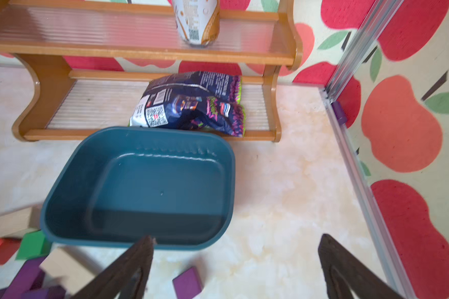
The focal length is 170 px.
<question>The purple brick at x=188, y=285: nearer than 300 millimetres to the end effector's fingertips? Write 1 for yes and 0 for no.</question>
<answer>1</answer>
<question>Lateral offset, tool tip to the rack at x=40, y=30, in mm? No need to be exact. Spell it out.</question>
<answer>two hundred ninety-five millimetres to the left</answer>
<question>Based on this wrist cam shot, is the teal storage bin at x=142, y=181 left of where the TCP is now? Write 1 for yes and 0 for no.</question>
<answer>1</answer>
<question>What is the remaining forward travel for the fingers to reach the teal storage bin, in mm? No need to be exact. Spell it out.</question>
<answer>one hundred eighty-five millimetres</answer>
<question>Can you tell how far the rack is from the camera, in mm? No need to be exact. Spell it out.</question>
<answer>two hundred fifty-seven millimetres</answer>
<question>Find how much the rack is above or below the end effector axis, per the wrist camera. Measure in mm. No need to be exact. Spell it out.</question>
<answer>one hundred nineteen millimetres up</answer>
